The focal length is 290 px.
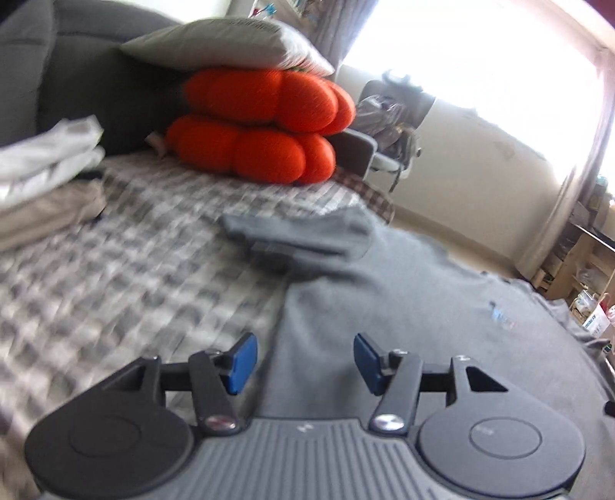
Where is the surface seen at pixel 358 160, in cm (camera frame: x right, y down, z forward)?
(14.7, -29.7, 72.7)

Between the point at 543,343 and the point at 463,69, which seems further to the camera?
the point at 463,69

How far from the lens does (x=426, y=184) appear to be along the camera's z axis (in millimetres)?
2075

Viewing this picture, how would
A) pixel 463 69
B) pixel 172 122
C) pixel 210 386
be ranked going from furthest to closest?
pixel 463 69 > pixel 172 122 > pixel 210 386

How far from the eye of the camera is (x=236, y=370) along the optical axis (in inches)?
3.92

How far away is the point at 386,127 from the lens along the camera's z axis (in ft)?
4.62

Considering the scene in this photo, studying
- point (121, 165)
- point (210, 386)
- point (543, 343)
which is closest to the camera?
point (210, 386)

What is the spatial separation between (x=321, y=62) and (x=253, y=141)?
1.078 feet

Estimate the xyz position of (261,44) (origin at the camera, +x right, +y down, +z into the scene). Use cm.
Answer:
(-7.0, -36.9, 35.9)

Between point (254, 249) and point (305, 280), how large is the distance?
5.5 centimetres

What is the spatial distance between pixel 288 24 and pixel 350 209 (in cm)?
199.4

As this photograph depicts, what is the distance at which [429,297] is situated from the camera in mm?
262

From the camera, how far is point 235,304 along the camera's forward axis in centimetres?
21.4

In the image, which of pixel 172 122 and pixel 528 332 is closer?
pixel 528 332

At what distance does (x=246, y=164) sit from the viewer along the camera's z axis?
0.46 meters

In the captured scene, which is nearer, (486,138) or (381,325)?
(381,325)

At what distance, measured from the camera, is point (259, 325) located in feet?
0.65

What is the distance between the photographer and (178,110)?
21.04 inches

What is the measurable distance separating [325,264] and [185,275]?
0.12 metres

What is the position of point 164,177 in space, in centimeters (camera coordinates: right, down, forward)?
(-22.7, -15.2, 41.1)

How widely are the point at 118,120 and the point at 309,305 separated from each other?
54.0cm

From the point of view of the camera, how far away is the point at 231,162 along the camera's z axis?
465mm

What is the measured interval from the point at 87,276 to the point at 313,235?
0.795 ft
